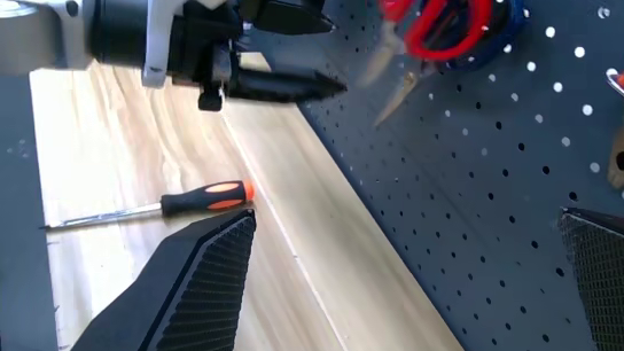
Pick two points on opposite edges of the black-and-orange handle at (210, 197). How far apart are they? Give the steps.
Real span ≈ 8.6 cm
Endpoints: (160, 206), (254, 191)
Span in the image = √((254 − 160)² + (206 − 191)²) = 95 px
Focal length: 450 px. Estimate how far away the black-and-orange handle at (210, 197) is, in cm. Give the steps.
Depth = focal length × real span ÷ span in the image = 450 × 8.6 ÷ 95 = 40.7 cm
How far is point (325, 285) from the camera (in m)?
0.408
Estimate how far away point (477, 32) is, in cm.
26.1
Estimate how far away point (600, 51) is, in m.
0.242
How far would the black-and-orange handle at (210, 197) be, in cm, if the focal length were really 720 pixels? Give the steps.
Depth = focal length × real span ÷ span in the image = 720 × 8.6 ÷ 95 = 65.2 cm
